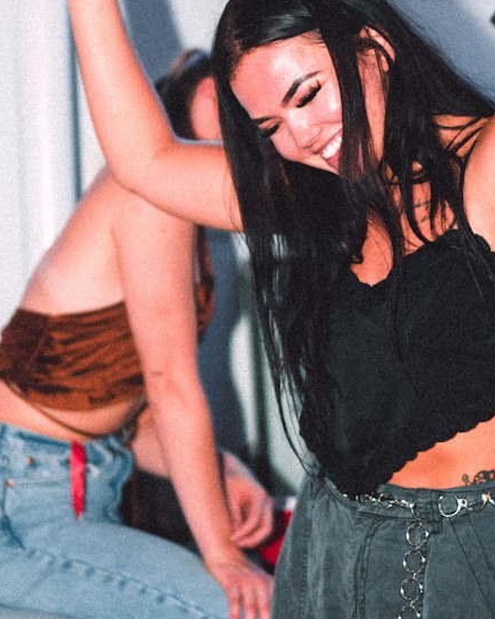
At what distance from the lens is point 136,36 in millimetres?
2847

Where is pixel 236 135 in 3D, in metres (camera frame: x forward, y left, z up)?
(1.58, 0.01, 0.19)

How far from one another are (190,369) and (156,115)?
45 cm

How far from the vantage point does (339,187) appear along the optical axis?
1.50 meters

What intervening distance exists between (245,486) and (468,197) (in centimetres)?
112

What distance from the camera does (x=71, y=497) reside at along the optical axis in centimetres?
212

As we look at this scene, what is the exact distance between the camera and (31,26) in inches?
104

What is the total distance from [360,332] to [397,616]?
279 mm

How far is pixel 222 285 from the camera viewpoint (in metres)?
2.91

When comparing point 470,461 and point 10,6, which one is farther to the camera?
point 10,6

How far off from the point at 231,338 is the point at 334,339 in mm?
1462

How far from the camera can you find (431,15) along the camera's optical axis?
120 inches

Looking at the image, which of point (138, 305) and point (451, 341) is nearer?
point (451, 341)

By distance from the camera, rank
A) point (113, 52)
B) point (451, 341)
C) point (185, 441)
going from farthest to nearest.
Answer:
1. point (185, 441)
2. point (113, 52)
3. point (451, 341)

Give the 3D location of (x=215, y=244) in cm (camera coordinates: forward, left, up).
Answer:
(288, 6, 13)

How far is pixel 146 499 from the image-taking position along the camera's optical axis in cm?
253

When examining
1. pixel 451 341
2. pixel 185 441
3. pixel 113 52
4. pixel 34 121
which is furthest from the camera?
pixel 34 121

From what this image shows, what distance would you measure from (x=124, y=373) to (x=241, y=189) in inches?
23.8

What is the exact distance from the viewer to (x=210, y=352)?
2.91 metres

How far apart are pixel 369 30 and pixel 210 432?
0.77 metres

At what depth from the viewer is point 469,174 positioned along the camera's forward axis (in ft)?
4.39

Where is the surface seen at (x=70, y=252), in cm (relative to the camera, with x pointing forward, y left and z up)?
(210, 26, 8)
